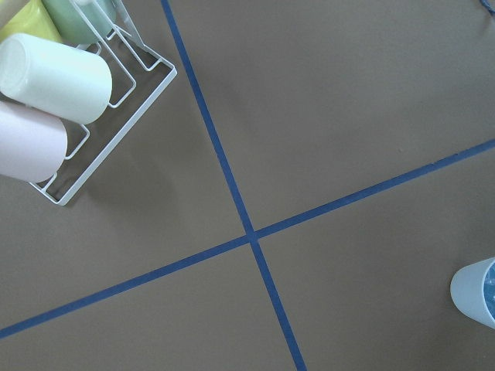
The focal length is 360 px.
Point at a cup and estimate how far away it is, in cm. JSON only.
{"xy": [63, 80], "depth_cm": 33.4}
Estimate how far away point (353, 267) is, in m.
0.41
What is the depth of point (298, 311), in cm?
40.2
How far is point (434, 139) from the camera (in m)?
0.44
